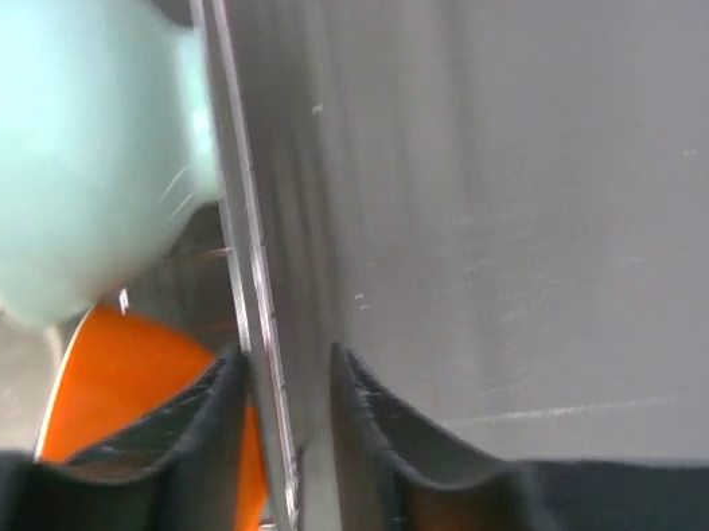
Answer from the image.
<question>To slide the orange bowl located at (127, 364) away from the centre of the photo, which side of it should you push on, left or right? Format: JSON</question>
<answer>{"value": "right"}</answer>
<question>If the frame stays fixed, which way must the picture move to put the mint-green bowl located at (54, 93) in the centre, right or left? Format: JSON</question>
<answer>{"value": "right"}</answer>
